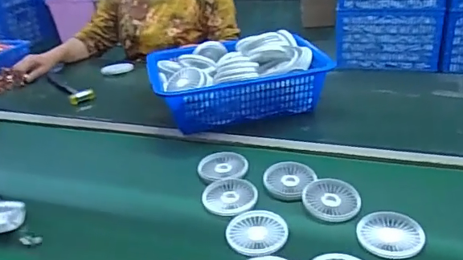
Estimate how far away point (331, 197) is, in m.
0.735
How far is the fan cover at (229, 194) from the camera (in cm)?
78.6
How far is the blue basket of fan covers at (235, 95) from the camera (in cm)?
104.5
